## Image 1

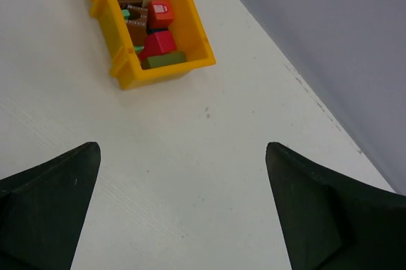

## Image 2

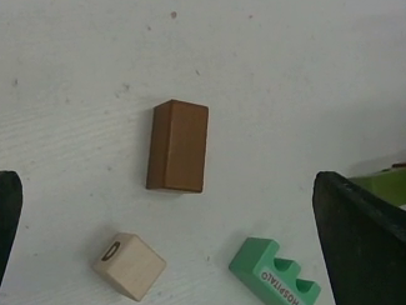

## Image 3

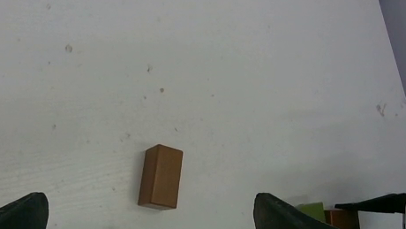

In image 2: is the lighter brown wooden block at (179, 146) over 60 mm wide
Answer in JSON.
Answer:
{"value": false}
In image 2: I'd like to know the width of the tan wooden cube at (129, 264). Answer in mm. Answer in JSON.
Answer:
{"value_mm": 37}
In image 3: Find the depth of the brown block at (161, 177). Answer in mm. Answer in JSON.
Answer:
{"value_mm": 341}
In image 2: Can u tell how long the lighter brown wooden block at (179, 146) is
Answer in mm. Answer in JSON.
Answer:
{"value_mm": 60}
